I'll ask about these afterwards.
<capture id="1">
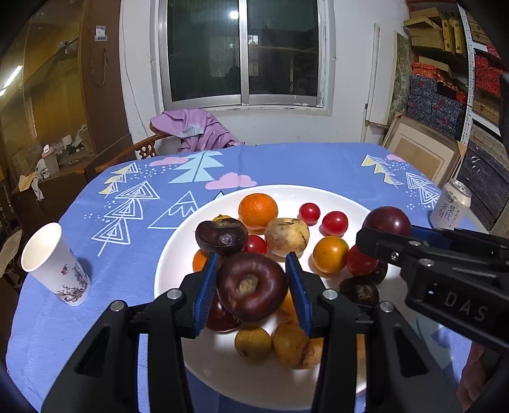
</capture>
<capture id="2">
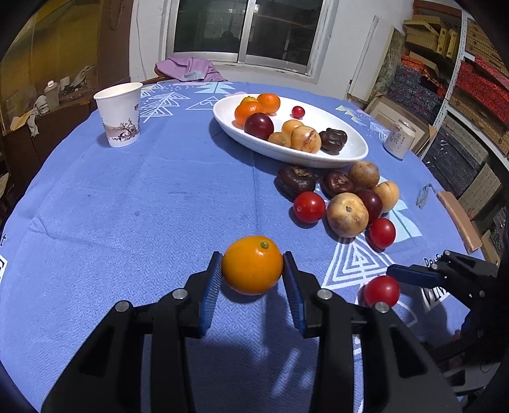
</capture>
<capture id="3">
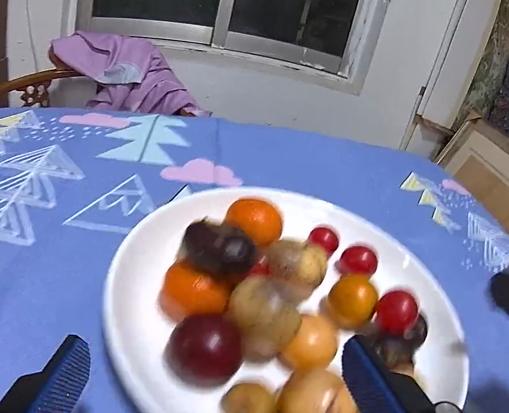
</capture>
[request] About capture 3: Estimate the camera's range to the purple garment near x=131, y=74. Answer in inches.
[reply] 35.3 in
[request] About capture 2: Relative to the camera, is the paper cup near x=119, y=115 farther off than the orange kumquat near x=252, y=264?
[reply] yes
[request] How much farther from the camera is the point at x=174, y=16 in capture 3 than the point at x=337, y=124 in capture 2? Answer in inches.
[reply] 34.9 in
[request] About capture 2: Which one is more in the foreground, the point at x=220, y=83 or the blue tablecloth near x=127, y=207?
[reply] the blue tablecloth near x=127, y=207
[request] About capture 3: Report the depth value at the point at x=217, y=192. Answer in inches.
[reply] 11.8 in
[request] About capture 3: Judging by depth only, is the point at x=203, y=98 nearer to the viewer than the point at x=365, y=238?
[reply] no
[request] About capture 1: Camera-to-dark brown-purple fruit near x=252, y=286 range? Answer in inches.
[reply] 4.0 in
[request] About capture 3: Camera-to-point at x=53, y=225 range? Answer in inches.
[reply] 10.4 in
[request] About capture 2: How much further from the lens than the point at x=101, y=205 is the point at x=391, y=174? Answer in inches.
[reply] 6.1 in
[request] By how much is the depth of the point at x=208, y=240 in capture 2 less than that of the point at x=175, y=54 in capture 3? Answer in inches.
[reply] 41.2 in
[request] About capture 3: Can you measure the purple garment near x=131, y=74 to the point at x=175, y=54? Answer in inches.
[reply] 14.4 in
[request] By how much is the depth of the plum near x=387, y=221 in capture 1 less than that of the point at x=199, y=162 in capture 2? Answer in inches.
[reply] 4.6 in
